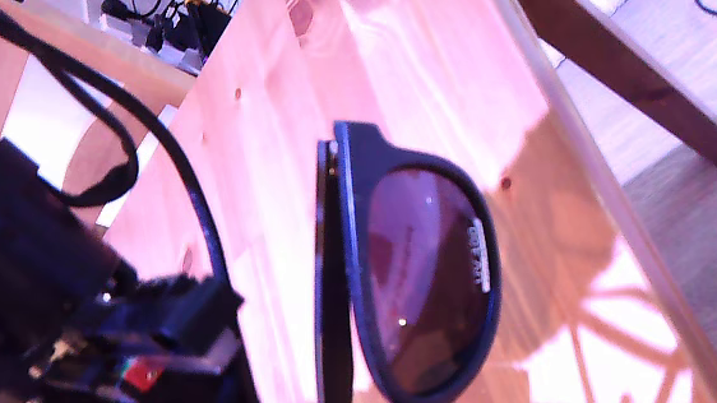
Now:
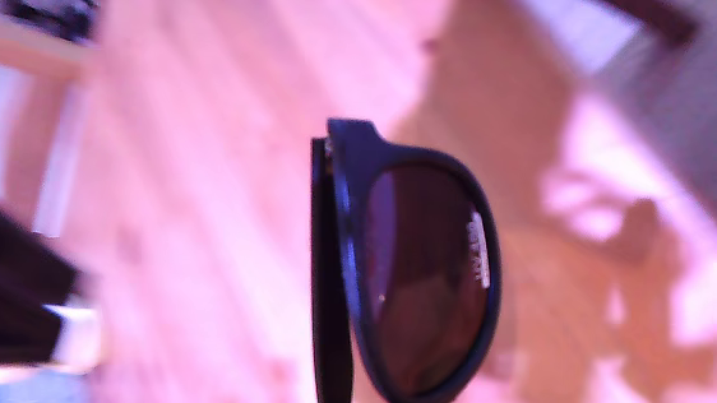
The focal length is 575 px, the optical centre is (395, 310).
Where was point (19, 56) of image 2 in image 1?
[117, 64]
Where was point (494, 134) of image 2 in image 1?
[546, 273]
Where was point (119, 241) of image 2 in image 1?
[172, 253]
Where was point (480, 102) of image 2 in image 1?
[539, 244]
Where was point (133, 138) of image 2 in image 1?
[211, 169]
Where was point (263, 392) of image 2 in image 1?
out of view
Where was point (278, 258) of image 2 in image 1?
hidden
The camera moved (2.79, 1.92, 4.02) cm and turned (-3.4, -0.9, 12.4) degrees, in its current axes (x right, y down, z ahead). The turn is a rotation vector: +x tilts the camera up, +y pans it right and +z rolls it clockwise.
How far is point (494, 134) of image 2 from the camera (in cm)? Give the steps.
In image 1: (546, 273)
Lens distortion: small
With the camera's turn undone = (546, 273) rotated by (3.4, 0.9, -12.4) degrees = (541, 206)
Disparity in y = 206 - 134 = 72 px
Pixels from centre = 206 - 310 = -104 px
Depth = (focal length × move down - pixels from centre × move ahead) / disparity = (575 × 1.92 - (-104) × 4.02) / 72 = (1104 - (-418.08)) / 72 = 1522.08 / 72 = 21.1 cm
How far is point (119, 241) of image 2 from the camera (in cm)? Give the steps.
In image 1: (172, 253)
Lens distortion: small
With the camera's turn undone = (172, 253) rotated by (3.4, 0.9, -12.4) degrees = (170, 267)
Disparity in x = 170 - 119 = 51 px
Pixels from centre = 170 - 395 = -225 px
Depth = (focal length × move right - pixels from centre × move ahead) / disparity = (575 × 2.79 - (-225) × 4.02) / 51 = (1604.25 - (-904.5)) / 51 = 2508.75 / 51 = 49.2 cm
